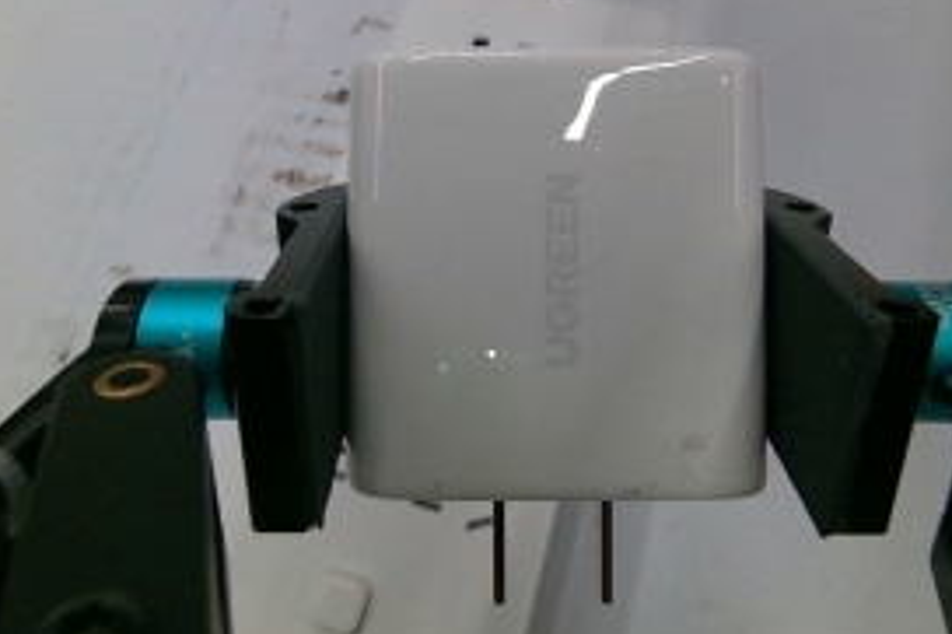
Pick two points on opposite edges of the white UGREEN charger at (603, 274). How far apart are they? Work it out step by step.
Physical size ≈ 4.7 cm
Edges: (351, 274), (761, 274)
Apparent size = 761 - 351 = 410 px
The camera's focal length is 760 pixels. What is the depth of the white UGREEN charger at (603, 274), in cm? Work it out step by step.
Distance from the camera = focal length × physical size / apparent size = 760 × 4.7 / 410 = 8.7 cm
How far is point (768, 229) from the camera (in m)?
0.090
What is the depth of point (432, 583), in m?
0.172
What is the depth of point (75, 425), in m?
0.063
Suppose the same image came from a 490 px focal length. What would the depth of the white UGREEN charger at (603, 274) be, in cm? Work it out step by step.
Distance from the camera = focal length × physical size / apparent size = 490 × 4.7 / 410 = 5.6 cm
